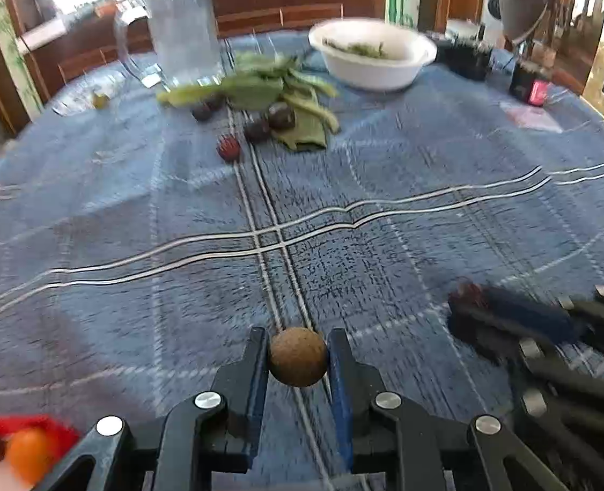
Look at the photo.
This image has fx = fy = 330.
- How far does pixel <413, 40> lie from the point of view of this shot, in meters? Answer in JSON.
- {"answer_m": 0.348}
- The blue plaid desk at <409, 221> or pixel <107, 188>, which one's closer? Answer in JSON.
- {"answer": "blue plaid desk at <409, 221>"}
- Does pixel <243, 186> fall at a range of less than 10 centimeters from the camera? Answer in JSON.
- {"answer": false}
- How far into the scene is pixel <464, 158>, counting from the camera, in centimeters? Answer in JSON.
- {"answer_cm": 26.4}
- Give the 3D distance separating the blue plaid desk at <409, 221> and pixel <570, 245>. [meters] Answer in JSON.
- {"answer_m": 0.143}
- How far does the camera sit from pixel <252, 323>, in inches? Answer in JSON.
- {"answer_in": 6.8}
